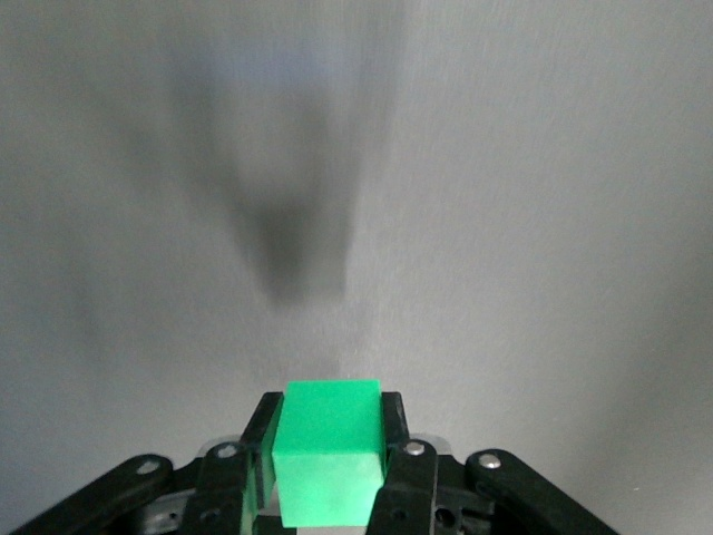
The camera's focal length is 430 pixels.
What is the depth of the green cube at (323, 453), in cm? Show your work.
Actual size: about 3.3 cm
Opposite edges: (273, 453), (383, 453)
Size in pixels = 383 - 273 = 110 px
Distance from the camera = focal length * actual size / size in pixels = 430 * 3.3 / 110 = 12.9 cm
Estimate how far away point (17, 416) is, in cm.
22.1
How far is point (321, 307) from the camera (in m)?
0.207
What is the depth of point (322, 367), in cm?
22.5
